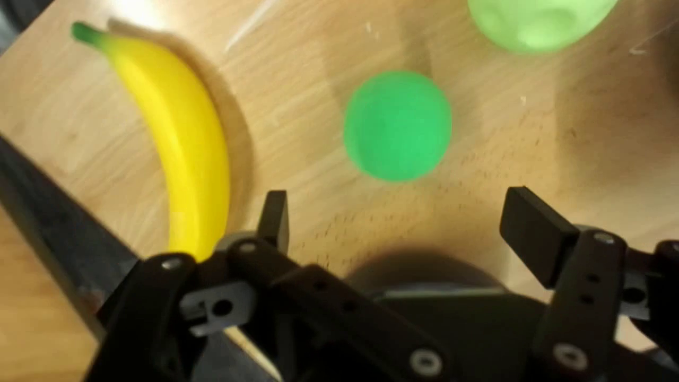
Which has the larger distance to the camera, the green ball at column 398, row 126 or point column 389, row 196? Point column 389, row 196
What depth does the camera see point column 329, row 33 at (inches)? 8.8 in
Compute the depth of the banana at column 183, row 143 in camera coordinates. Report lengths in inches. 8.7 in
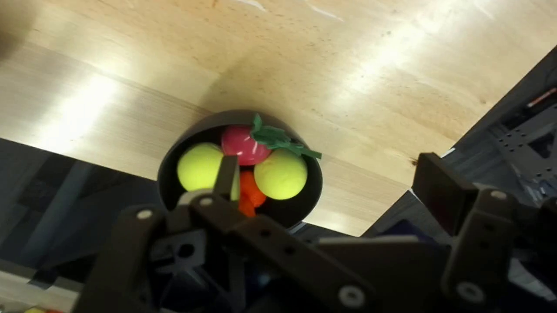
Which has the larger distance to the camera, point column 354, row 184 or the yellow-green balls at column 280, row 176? Point column 354, row 184
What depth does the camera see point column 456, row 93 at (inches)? 13.6 in
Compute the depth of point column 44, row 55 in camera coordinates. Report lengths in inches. 12.3 in
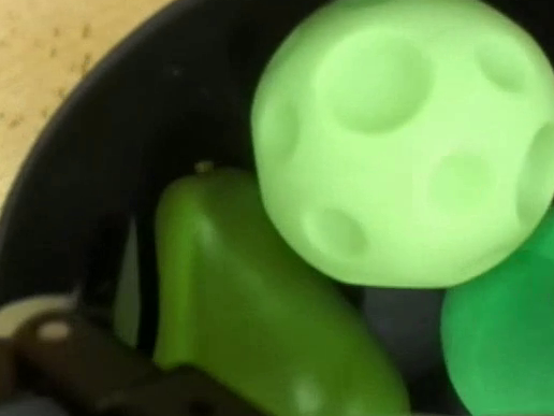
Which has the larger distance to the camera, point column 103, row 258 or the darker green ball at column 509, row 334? The darker green ball at column 509, row 334
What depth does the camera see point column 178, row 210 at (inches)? 7.2 in
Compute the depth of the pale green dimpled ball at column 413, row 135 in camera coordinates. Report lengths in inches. 5.8 in
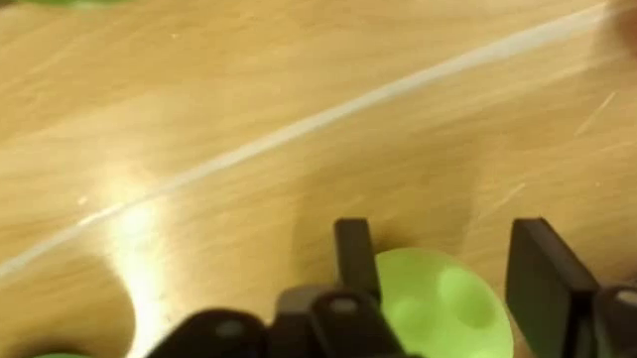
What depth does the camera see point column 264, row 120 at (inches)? 7.9 in
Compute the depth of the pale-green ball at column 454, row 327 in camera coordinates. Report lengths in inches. 7.4 in
